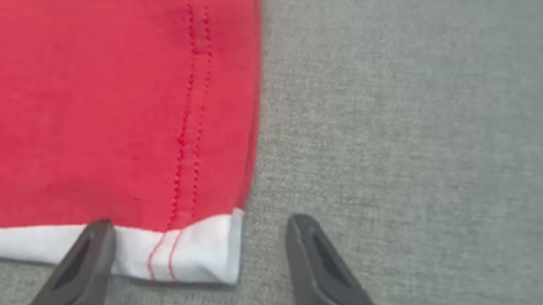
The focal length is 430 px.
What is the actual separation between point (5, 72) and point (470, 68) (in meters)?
0.133

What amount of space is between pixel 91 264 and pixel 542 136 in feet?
0.355

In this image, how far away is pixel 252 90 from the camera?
0.393 ft

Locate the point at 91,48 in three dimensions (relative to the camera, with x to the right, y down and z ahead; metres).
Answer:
(-0.055, -0.032, 0.127)

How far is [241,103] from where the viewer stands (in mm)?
117

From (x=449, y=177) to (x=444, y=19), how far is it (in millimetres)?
53

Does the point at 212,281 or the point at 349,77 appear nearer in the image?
the point at 212,281

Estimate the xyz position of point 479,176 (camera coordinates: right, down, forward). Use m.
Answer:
(0.047, 0.006, 0.108)

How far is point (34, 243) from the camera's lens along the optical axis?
0.326 feet

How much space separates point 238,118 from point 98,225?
0.045m

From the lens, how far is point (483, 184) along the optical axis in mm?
107

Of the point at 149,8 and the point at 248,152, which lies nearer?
the point at 248,152

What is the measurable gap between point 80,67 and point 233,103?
0.159 ft

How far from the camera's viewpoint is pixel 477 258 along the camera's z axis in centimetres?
9.7

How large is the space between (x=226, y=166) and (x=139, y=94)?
0.035 metres

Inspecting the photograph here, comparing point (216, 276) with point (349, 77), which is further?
point (349, 77)

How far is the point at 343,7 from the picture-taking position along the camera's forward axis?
0.141m

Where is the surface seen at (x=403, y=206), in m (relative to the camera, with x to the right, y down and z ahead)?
(0.029, 0.013, 0.104)

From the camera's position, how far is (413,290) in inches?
3.69

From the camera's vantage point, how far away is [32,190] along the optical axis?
10.5cm

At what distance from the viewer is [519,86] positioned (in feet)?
0.399
